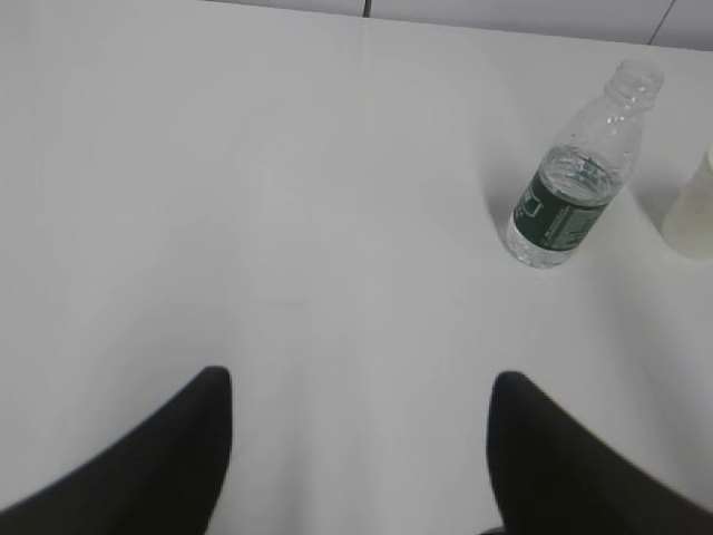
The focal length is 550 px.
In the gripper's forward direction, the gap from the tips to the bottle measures 0.262 m.
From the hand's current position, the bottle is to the right.
